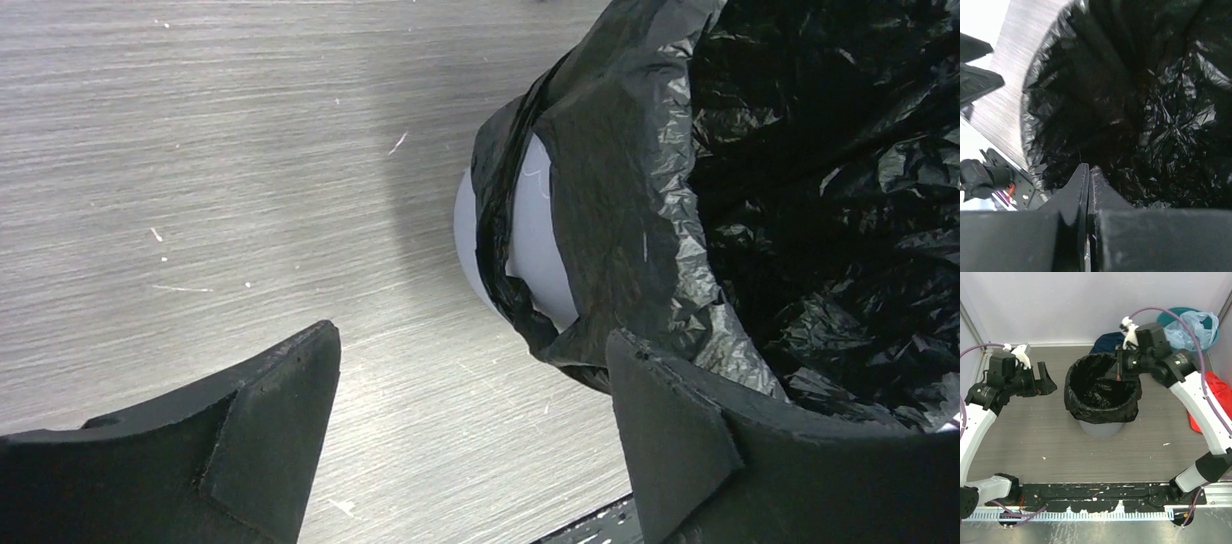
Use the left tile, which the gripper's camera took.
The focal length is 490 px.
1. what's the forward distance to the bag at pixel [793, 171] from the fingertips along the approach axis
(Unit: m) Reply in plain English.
Projected onto the approach axis, the distance from the fingertips to the bag at pixel [793, 171] comes to 0.18 m.
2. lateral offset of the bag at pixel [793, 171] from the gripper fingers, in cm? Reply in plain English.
In the left-right direction, the bag at pixel [793, 171] is displaced from the claw by 21 cm to the right.
